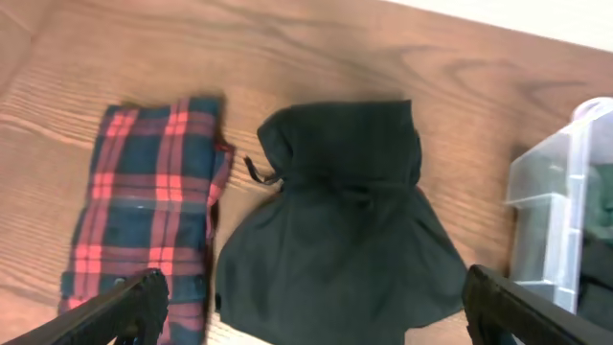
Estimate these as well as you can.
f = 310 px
Measure the gap from the fingertips to the plaid cloth near x=160, y=163. -> Roughly 0.312m.
Let me know if the black garment near x=341, y=269 or the container near x=554, y=178 is nearer to the fingertips. -> The black garment.
